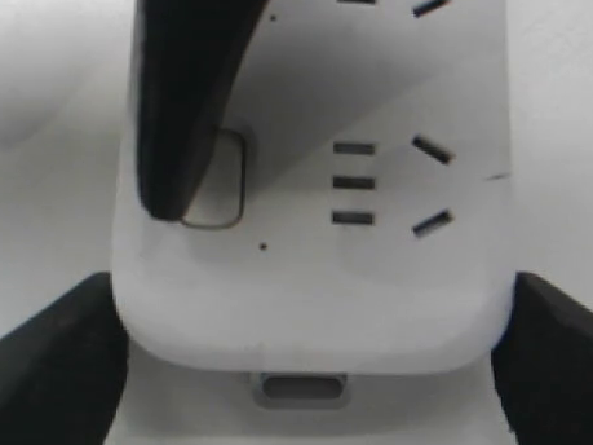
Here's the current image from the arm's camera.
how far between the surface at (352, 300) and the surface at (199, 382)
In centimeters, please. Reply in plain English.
My estimate is 4.1 cm.
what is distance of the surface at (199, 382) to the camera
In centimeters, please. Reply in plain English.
13.0 cm, roughly.
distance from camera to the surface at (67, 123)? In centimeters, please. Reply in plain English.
Depth: 13.6 cm.
